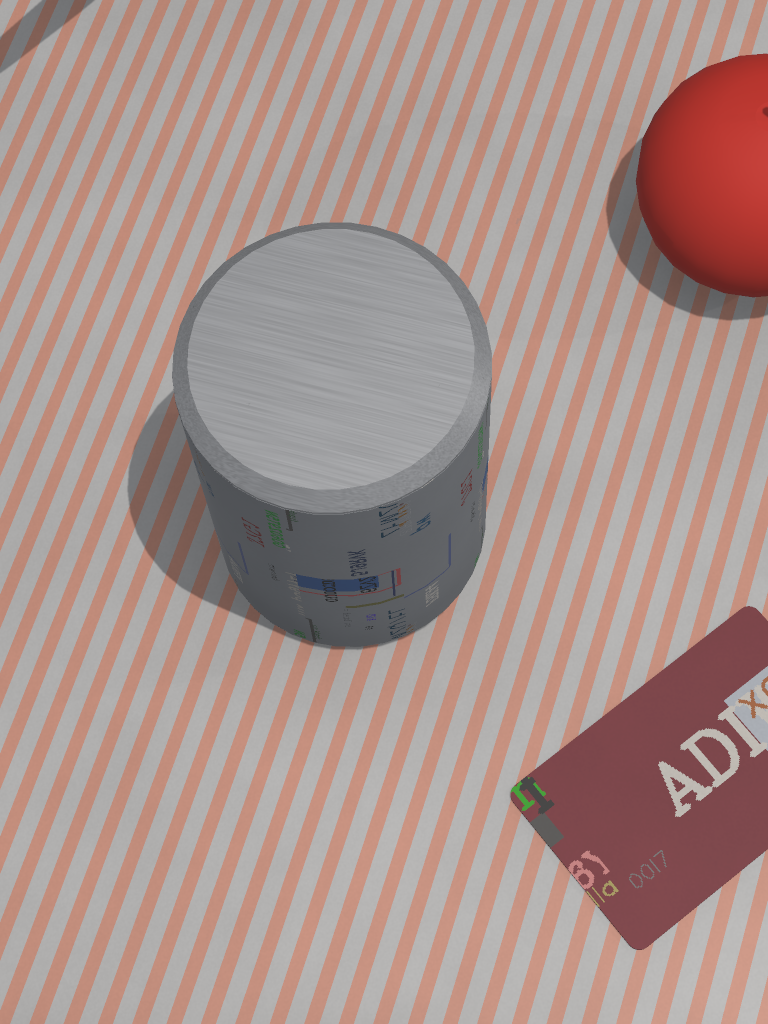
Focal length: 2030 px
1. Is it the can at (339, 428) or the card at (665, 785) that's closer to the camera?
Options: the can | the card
the can
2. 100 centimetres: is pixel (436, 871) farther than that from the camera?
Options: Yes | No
No
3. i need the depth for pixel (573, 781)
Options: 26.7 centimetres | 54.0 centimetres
54.0 centimetres
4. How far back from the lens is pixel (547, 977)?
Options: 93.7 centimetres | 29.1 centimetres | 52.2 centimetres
52.2 centimetres
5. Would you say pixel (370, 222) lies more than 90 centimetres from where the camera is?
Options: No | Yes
No
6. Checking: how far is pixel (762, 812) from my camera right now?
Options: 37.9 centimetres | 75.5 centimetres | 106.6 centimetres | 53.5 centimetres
53.5 centimetres
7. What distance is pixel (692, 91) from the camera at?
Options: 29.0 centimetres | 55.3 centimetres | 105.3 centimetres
55.3 centimetres
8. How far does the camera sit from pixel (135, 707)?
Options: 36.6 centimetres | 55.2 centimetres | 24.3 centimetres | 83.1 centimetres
55.2 centimetres
